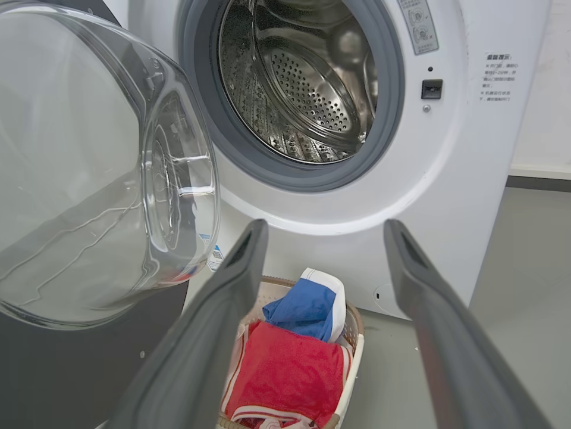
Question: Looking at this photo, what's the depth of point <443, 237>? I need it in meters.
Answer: 0.416

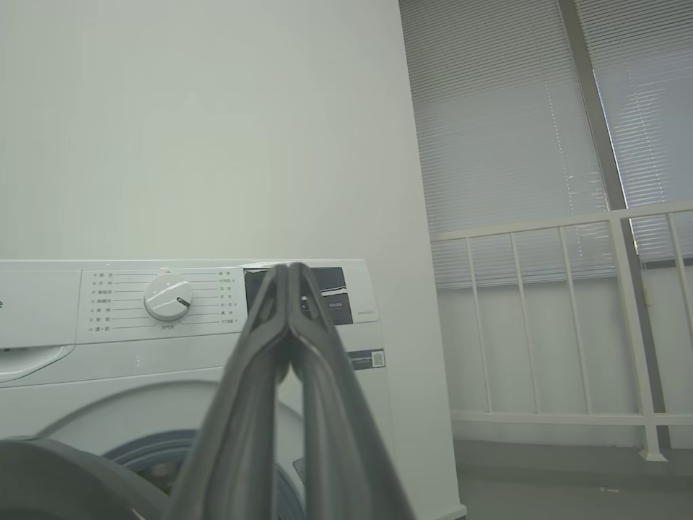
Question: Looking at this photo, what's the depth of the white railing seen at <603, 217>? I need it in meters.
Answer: 1.623

